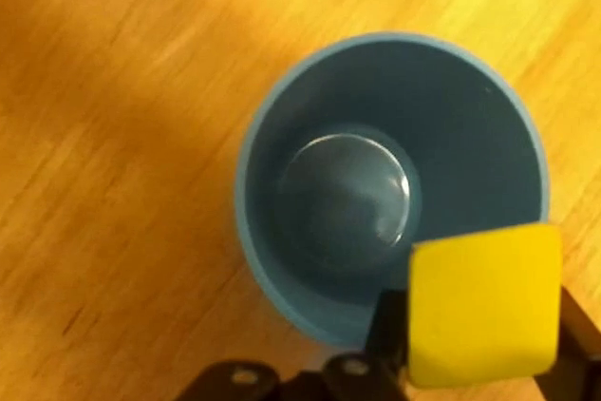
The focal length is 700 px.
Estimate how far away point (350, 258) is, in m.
0.236
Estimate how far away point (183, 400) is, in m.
0.112
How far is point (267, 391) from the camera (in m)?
0.116
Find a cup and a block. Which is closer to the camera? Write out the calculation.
Cup: pixel (478, 115), depth ≈ 18.1 cm
Block: pixel (486, 305), depth ≈ 13.7 cm
Depths: 13.7 < 18.1
Closer to the camera: block
